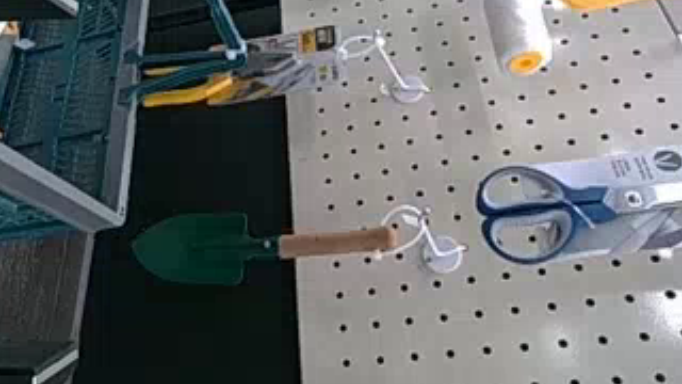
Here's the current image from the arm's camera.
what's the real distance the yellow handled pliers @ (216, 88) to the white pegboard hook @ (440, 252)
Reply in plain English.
The straight-line distance between the yellow handled pliers @ (216, 88) and the white pegboard hook @ (440, 252) is 10.2 in.

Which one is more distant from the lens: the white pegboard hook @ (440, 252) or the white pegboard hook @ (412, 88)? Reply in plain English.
Of the white pegboard hook @ (440, 252) and the white pegboard hook @ (412, 88), the more remote from the camera is the white pegboard hook @ (412, 88).

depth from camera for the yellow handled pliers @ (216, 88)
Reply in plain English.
The yellow handled pliers @ (216, 88) has a depth from the camera of 17.6 in.

